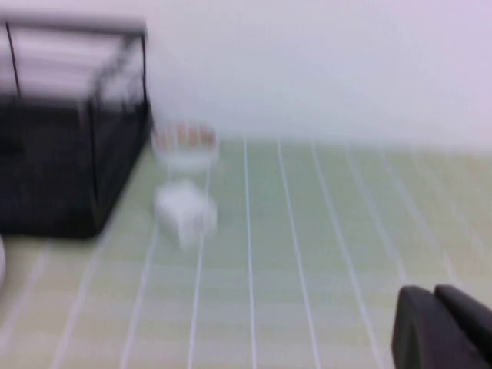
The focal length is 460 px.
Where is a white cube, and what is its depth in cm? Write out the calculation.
Pixel: (185, 211)
Endpoints: (166, 227), (203, 193)
Size in the image = √((203 − 166)² + (227 − 193)²) = 50 px
Actual size ≈ 5.3 cm
Distance from the camera = focal length × actual size / size in the image = 460 × 5.3 / 50 = 48.8 cm
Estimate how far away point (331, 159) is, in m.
0.658
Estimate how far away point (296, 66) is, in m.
0.669
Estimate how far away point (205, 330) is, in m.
0.376
